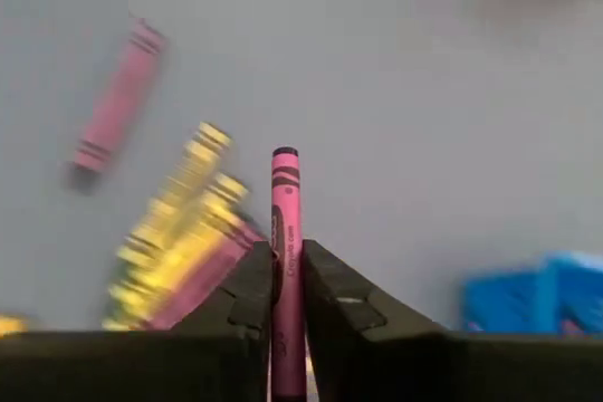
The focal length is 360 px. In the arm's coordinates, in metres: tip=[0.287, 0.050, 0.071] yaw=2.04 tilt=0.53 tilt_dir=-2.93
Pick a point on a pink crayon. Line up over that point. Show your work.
Pink crayon: at (285, 233)
Going straight down, the gripper lands at: (250, 257)
Offset right in the picture ≈ -0.003 m
Offset up in the picture ≈ 0.007 m
Picture right, in the arm's axes = (cos(yaw), sin(yaw)) = (cos(2.04), sin(2.04)) = (-0.452, 0.892)
Picture up, in the arm's axes = (-sin(yaw), cos(yaw)) = (-0.892, -0.452)
Move = offset right · picture right + offset up · picture up = -0.003 · (-0.452, 0.892) + 0.007 · (-0.892, -0.452) = (-0.005, -0.006) m
Target = tip + move = (0.287, 0.050) + (-0.005, -0.006) = (0.282, 0.044) m
Length of the move = √((-0.005)² + (-0.006)²) = 0.008 m
Lined up to begin with (within 0.02 m)? 0.008 < 0.02, so yes
